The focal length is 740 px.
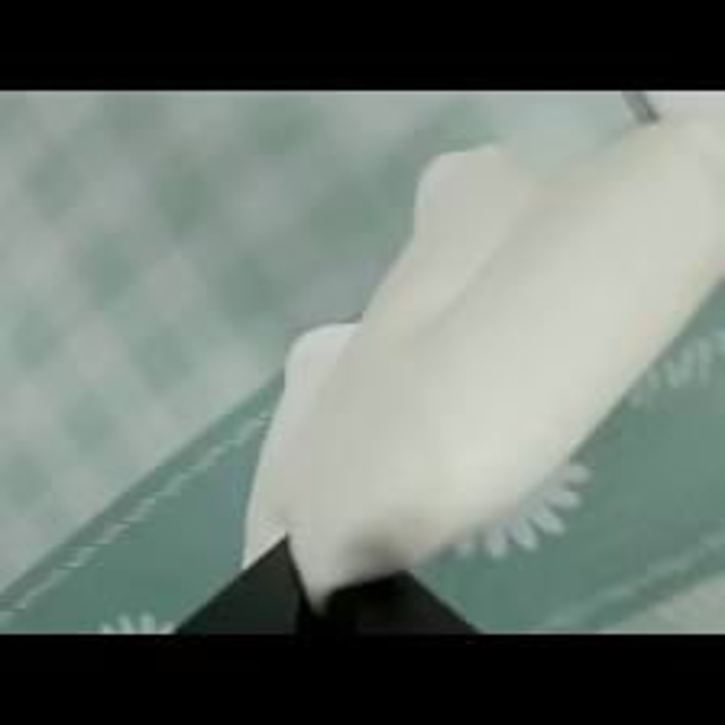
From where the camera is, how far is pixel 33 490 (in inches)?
24.02

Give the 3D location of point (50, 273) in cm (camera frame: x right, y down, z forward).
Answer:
(-20.5, -10.0, 57.5)

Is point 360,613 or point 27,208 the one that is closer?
point 360,613

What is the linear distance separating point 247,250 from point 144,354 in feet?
0.375

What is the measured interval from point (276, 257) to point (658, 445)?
27.5cm

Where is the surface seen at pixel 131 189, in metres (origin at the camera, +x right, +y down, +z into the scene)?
(-0.135, -0.157, 0.545)

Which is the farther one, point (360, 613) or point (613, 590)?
point (613, 590)

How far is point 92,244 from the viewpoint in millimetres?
561

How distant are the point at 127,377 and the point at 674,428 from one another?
380mm

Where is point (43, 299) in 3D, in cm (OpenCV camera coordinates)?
(-21.2, -8.1, 58.0)

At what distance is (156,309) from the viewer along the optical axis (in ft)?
1.806

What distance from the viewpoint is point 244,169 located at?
515mm

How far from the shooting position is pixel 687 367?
1.433 feet

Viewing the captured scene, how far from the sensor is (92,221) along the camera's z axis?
1.831 feet

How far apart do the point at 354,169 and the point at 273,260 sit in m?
0.082

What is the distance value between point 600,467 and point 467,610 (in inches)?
5.24

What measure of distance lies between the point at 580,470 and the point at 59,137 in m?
0.442

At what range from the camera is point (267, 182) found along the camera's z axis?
0.511 metres

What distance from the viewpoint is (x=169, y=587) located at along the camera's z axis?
58.2 cm

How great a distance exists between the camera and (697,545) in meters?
0.456

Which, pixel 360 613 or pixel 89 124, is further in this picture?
pixel 89 124
